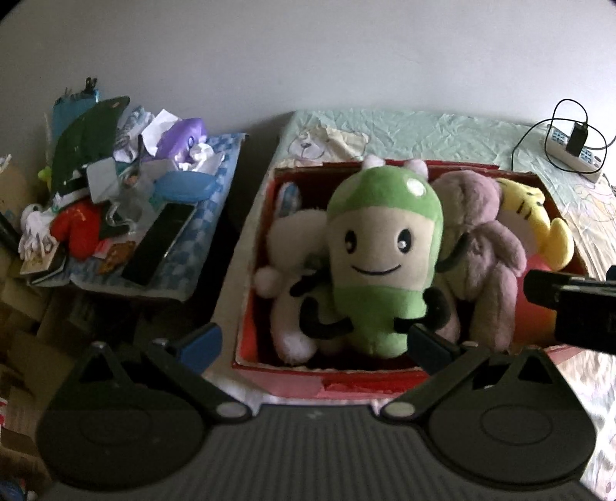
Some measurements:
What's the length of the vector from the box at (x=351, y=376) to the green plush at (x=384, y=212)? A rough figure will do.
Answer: 10cm
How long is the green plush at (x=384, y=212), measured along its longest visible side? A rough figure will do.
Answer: 12cm
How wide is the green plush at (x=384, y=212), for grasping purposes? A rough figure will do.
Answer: 7cm
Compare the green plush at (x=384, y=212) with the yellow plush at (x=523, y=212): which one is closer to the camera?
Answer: The green plush
